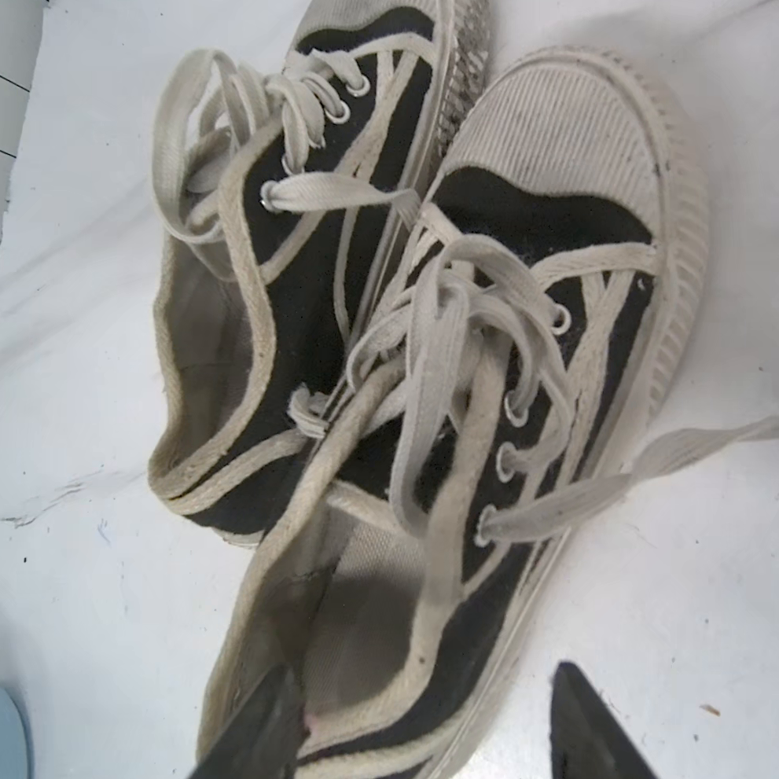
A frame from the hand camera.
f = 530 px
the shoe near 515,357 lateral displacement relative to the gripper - Right: 2.3 cm
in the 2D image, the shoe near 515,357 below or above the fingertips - Above
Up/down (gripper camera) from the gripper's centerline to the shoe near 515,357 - Up
